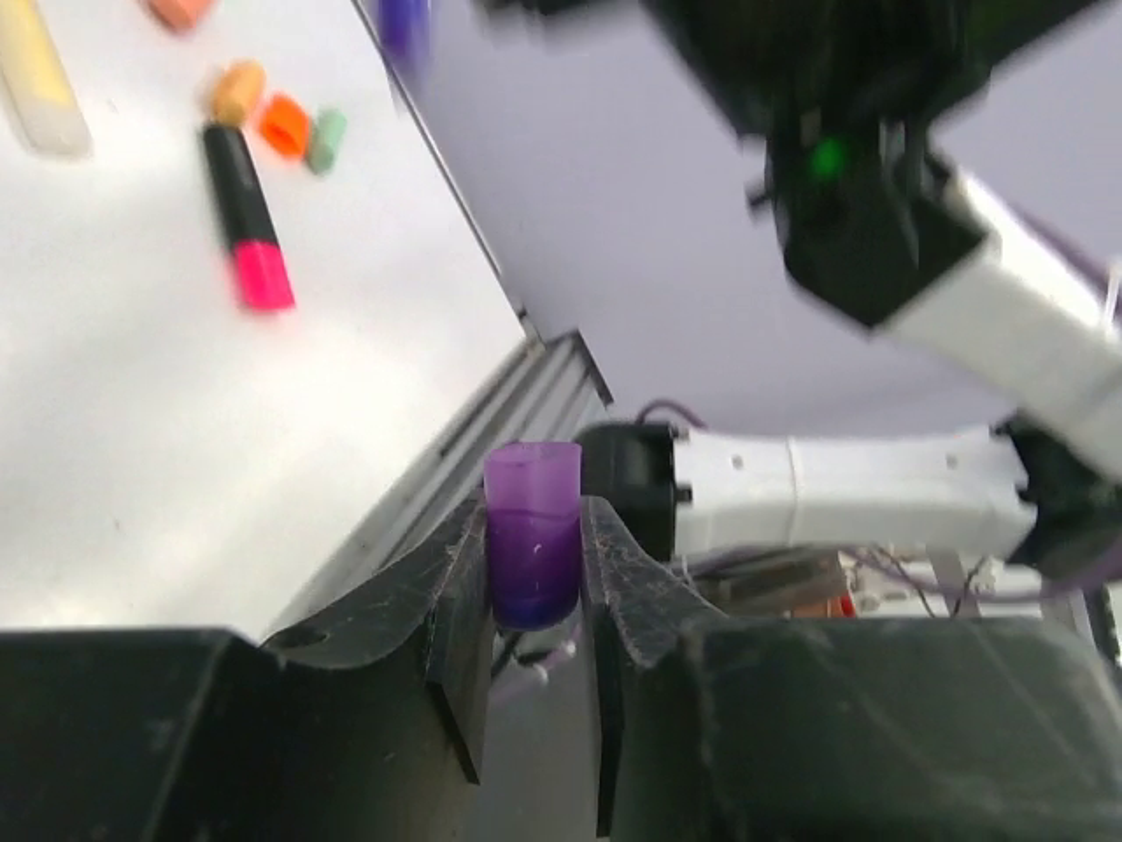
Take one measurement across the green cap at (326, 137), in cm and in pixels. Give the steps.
Physical size ≈ 4.5 cm
Endpoints: (320, 175), (331, 109)
Apparent size = sqrt((331 - 320)^2 + (175 - 109)^2) = 67 px
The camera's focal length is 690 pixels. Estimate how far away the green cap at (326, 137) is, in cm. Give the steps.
Distance = focal length * physical size / apparent size = 690 * 4.5 / 67 = 46.3 cm
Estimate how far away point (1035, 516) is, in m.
0.369
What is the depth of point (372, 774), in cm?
6.2
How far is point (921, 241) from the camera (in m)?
0.240
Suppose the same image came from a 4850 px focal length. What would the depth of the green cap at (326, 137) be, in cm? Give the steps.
Distance = focal length * physical size / apparent size = 4850 * 4.5 / 67 = 325.7 cm
